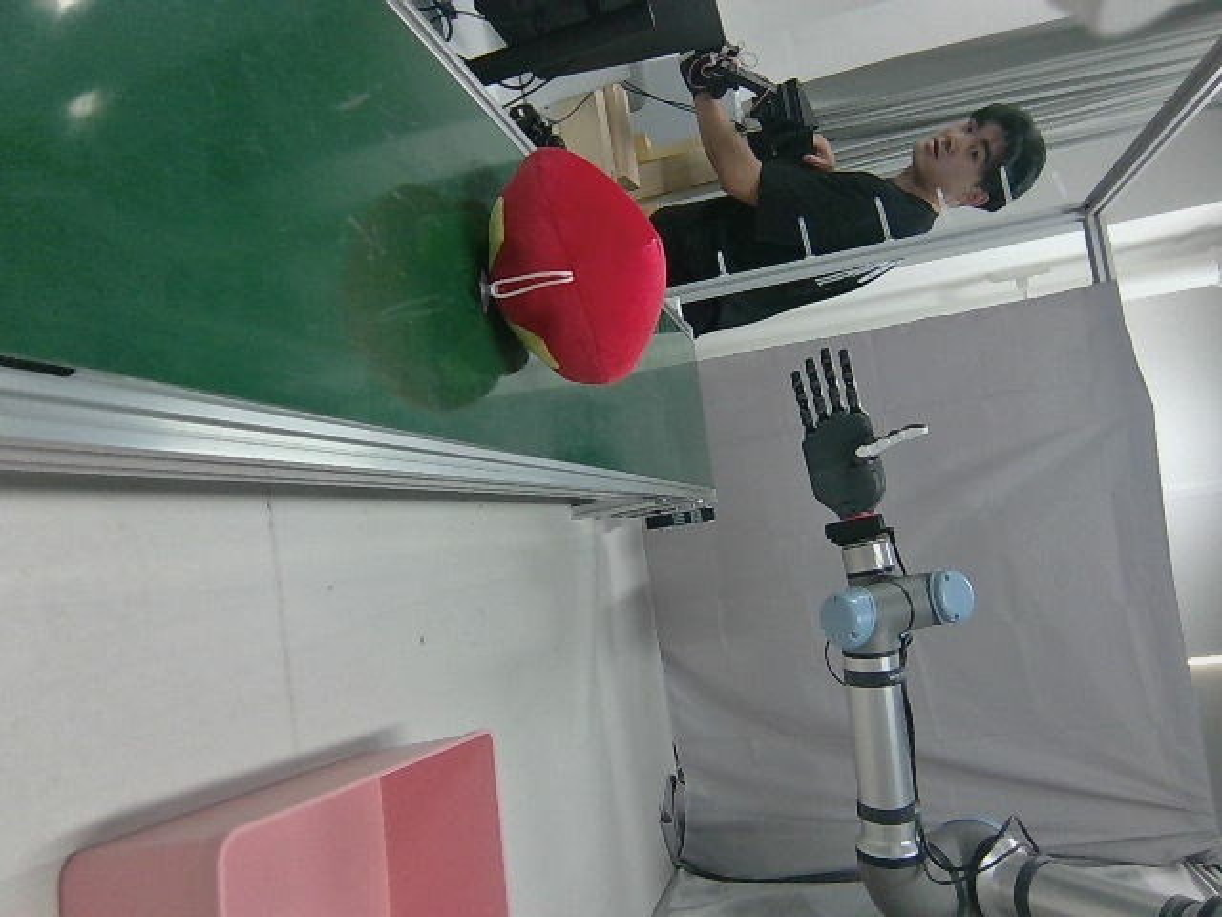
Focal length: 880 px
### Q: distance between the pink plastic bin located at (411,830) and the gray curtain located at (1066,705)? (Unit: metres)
1.329 m

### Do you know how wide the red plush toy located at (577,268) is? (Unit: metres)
0.142 m

